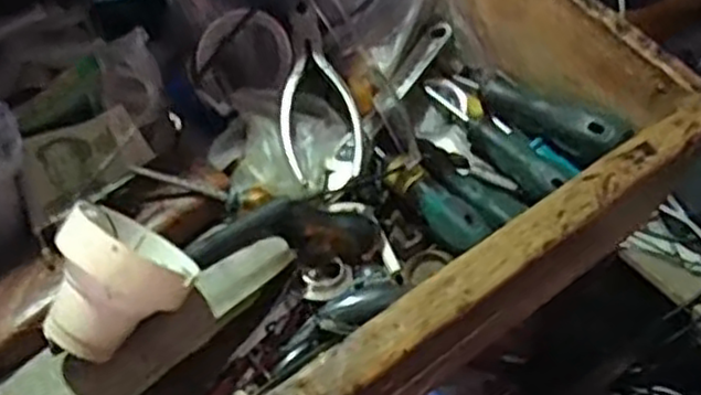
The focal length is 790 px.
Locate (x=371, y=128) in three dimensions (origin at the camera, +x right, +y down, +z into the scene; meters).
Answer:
(0.012, -0.042, 0.481)

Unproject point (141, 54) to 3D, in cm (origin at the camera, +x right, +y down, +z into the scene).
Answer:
(-12.0, -8.2, 44.6)

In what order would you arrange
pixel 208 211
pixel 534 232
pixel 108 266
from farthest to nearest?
pixel 208 211 > pixel 534 232 > pixel 108 266

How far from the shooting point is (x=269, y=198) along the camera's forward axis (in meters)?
0.41

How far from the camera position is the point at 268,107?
45.9 cm

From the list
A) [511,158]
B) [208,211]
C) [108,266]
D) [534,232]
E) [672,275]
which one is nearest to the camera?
[108,266]

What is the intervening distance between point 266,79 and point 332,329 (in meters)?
0.16

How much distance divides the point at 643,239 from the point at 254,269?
44.1 cm

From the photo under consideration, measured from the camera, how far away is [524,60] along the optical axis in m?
0.49

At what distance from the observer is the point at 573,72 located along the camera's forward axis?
46.6 cm

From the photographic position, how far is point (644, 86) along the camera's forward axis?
16.93 inches

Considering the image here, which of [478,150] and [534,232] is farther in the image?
[478,150]

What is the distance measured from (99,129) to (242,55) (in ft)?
0.33

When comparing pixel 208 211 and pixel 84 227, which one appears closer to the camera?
pixel 84 227

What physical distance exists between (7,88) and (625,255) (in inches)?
20.99

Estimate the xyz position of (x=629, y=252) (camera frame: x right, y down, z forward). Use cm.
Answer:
(24.3, 4.7, 71.4)

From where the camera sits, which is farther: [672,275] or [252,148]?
[672,275]

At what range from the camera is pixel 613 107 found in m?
0.45

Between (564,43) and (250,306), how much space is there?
232 mm

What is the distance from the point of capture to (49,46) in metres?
0.43

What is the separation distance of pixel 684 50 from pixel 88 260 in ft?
1.94

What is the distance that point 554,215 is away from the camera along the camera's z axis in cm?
35.4

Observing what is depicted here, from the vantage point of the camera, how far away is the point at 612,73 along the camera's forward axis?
1.453 feet
